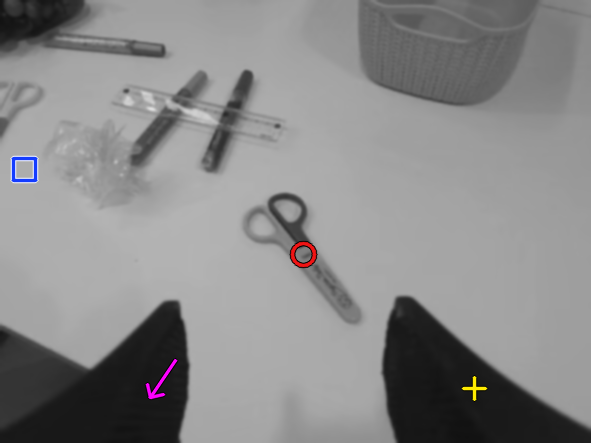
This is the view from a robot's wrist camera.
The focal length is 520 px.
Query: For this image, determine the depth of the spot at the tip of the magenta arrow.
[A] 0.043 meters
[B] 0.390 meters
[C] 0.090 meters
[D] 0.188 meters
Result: C
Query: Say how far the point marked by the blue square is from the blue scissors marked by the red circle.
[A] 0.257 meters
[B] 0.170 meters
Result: A
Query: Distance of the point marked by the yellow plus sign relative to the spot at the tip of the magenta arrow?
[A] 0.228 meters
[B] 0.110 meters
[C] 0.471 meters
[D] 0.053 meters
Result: D
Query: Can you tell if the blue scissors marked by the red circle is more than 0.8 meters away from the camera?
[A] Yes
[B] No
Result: B
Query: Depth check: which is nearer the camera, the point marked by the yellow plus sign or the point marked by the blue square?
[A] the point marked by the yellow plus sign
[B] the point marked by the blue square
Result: A
